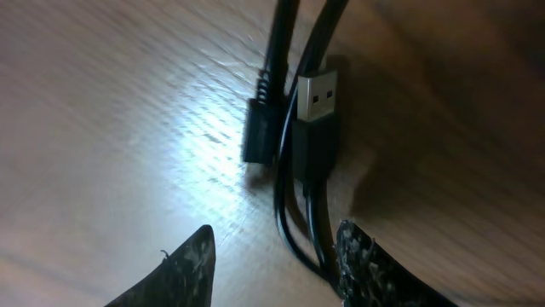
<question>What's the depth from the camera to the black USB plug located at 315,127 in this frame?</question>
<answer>8.4 centimetres</answer>
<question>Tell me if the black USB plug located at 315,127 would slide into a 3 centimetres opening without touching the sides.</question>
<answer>yes</answer>
